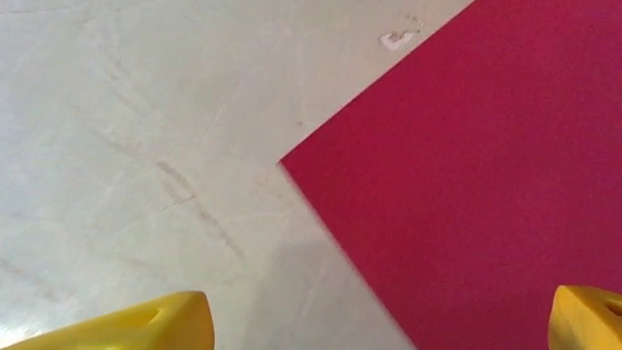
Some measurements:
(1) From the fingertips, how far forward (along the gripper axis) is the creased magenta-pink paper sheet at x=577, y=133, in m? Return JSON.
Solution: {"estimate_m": 0.023}
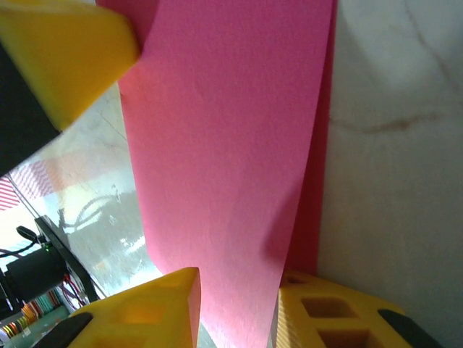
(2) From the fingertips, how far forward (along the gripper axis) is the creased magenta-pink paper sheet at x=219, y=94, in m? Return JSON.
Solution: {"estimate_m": 0.018}
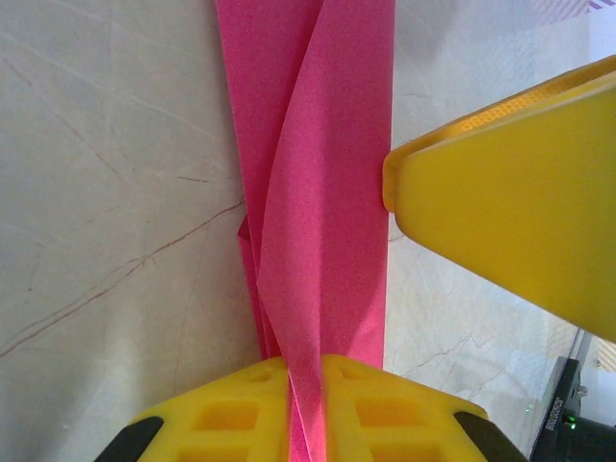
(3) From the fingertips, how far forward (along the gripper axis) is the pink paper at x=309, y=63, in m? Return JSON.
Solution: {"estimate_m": 0.036}
